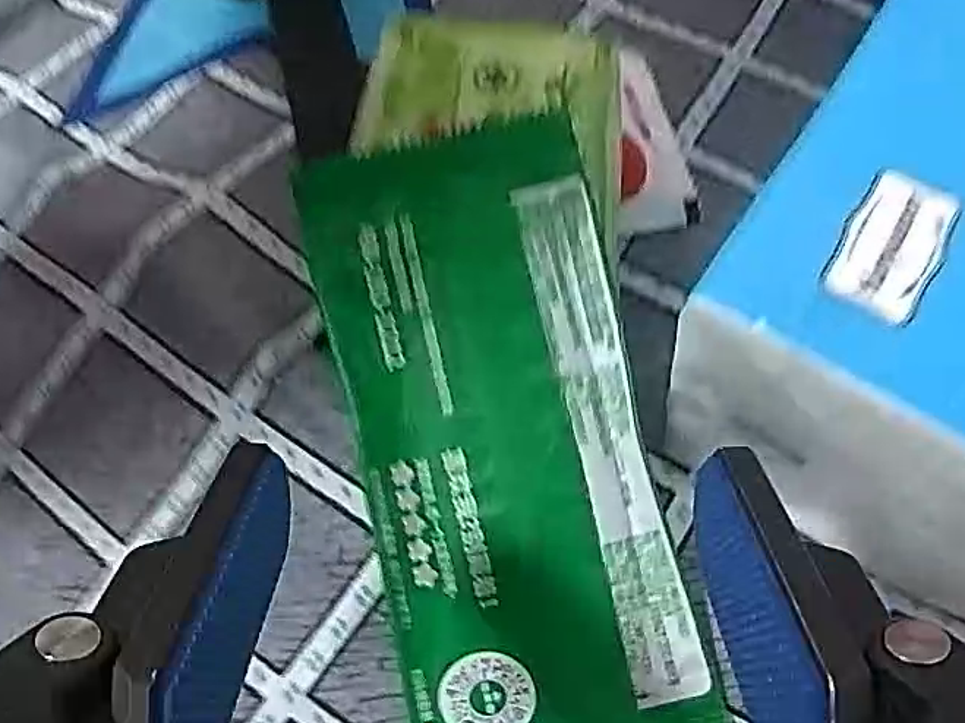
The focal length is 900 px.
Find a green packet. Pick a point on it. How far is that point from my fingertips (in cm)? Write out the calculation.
Where the fingertips would meet: pixel (500, 482), depth ≈ 12.9 cm
Green packet: pixel (549, 643), depth ≈ 14.6 cm
Ahead = object depth − fingertip depth = 14.6 − 12.9 = 1.7 cm
Right of the fingertips ≈ 0.9 cm
Down from the fingertips ≈ 3.5 cm
Total distance = √(ahead² + right² + down²) = √(1.7² + 0.9² + 3.5²) = 4.0 cm
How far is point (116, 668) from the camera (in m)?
0.071
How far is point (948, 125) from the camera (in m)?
0.145
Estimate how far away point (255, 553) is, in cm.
10.0
